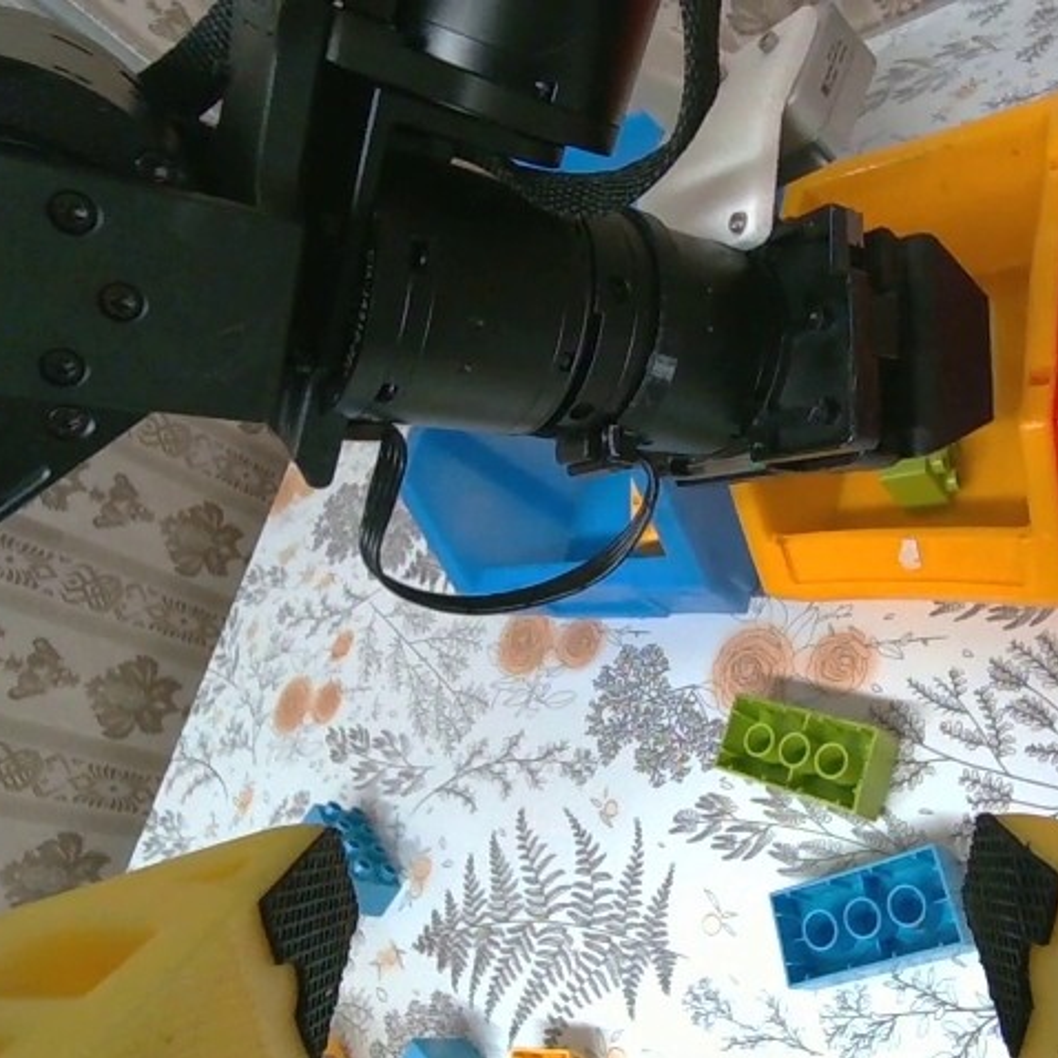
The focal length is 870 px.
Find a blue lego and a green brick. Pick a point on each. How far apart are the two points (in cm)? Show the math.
Blue lego: pixel (372, 875), depth ~ 44.5 cm
Green brick: pixel (811, 753), depth ~ 32.4 cm
Offset in the image plane ~ 22.5 cm
Depth offset = 44.5 - 32.4 = 12.1 cm
Total distance = sqrt(offset in the image plane**2 + depth offset**2) = sqrt(22.5**2 + 12.1**2) = 25.5 cm
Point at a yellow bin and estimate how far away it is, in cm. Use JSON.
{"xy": [983, 187], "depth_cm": 34.4}
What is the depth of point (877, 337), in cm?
20.8
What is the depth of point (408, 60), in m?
0.138
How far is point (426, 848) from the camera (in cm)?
45.3
